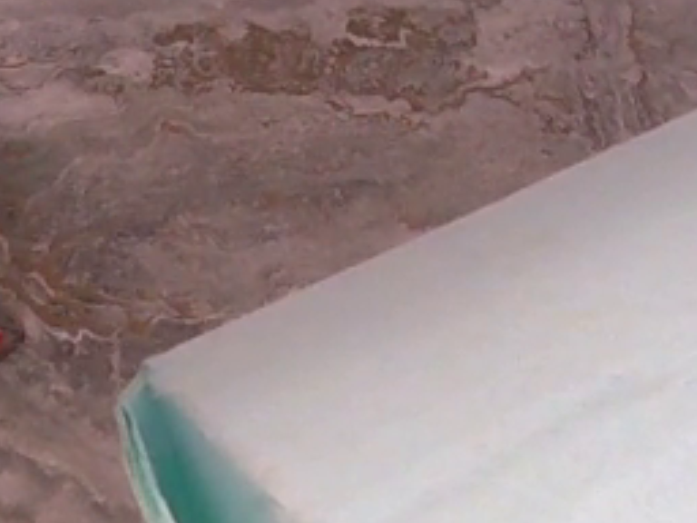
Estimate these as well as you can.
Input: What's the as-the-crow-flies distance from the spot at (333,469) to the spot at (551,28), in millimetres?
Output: About 365 millimetres.
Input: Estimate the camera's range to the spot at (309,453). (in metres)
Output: About 0.076 metres.
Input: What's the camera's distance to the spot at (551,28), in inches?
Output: About 16.4 inches.
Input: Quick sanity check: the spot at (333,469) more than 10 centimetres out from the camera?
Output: No.
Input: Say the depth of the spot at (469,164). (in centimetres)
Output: About 38.2 centimetres.
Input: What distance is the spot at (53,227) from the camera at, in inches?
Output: About 12.9 inches.
